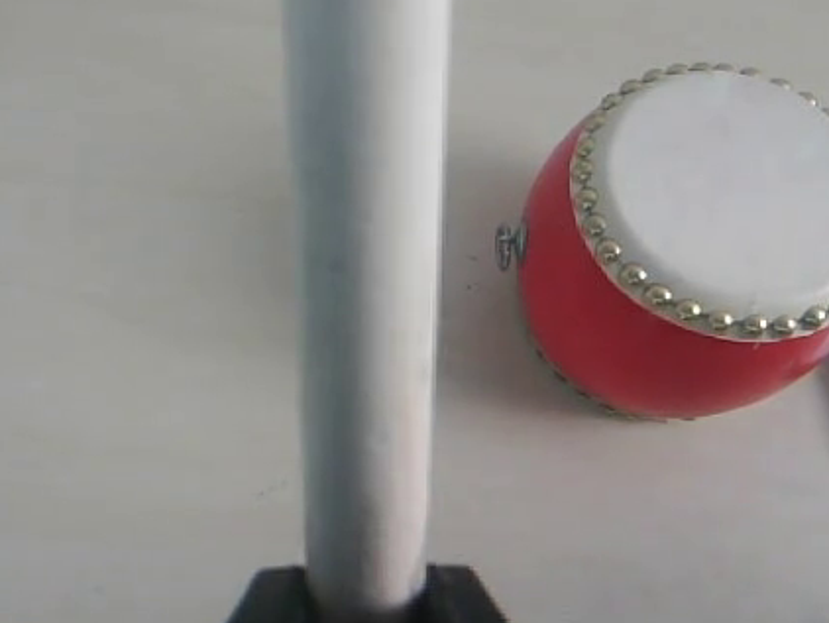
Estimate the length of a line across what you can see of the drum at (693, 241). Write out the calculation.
Physical size ≈ 13.0 cm
Edge pixels: (578, 125), (816, 364)
Apparent size = √((816 − 578)² + (364 − 125)²) = 337 px
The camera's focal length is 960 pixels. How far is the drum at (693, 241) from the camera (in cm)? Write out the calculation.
Distance from the camera = focal length × physical size ÷ apparent size = 960 × 13.0 ÷ 337 = 37.0 cm
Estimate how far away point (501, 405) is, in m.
0.439
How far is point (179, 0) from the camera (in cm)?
52.1
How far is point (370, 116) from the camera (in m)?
0.078
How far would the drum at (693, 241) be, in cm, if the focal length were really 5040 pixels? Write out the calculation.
Distance from the camera = focal length × physical size ÷ apparent size = 5040 × 13.0 ÷ 337 = 194.4 cm
